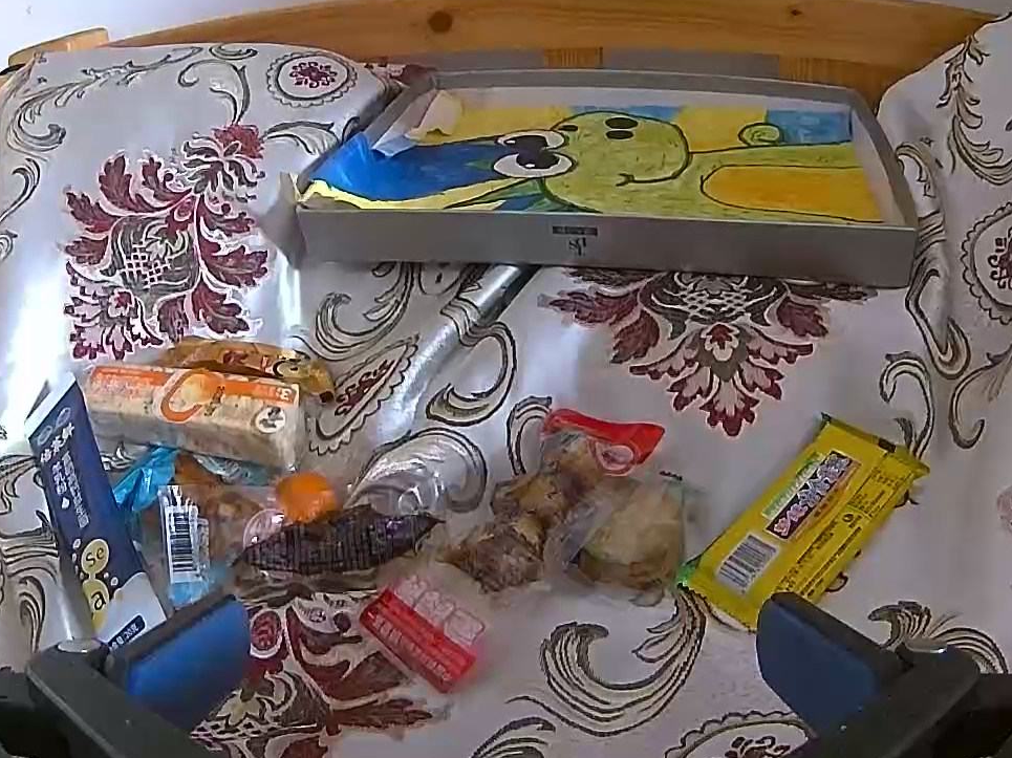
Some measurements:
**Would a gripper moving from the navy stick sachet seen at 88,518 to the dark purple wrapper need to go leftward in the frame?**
no

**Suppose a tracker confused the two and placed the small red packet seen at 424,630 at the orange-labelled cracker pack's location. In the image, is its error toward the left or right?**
left

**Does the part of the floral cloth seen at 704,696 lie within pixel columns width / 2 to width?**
yes

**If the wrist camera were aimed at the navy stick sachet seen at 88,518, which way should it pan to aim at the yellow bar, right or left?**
right

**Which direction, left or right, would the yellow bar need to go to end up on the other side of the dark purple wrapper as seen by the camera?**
left

